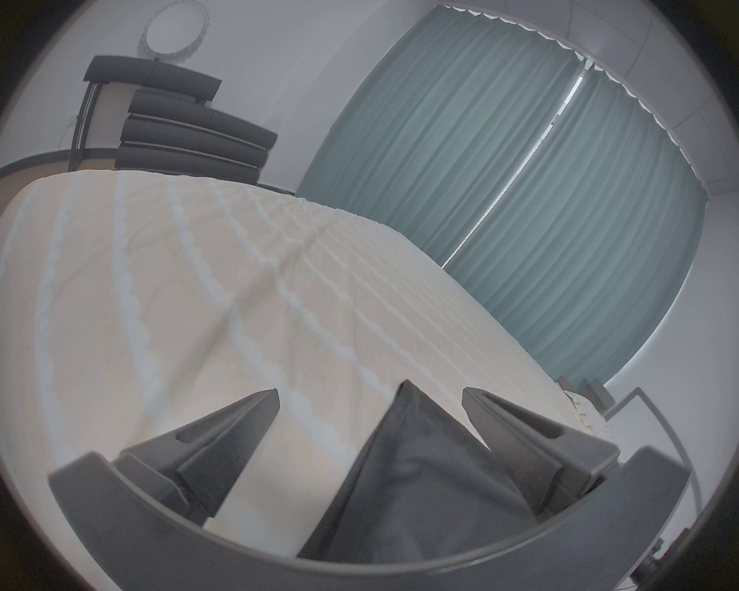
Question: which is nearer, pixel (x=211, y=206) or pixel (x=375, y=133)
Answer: Pixel (x=211, y=206)

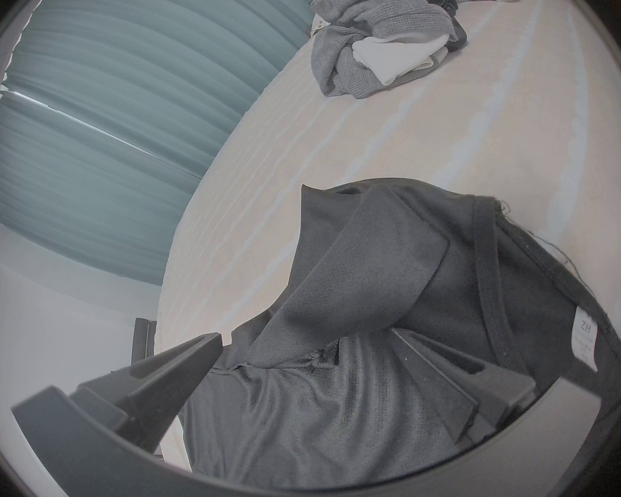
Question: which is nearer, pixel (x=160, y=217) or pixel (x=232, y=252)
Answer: Pixel (x=232, y=252)

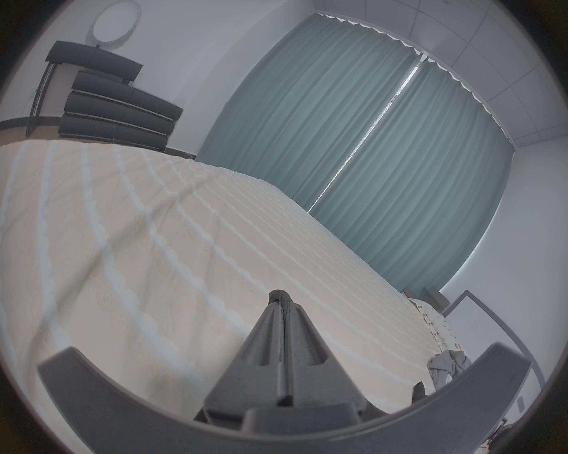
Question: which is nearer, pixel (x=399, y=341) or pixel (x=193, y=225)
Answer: Pixel (x=193, y=225)

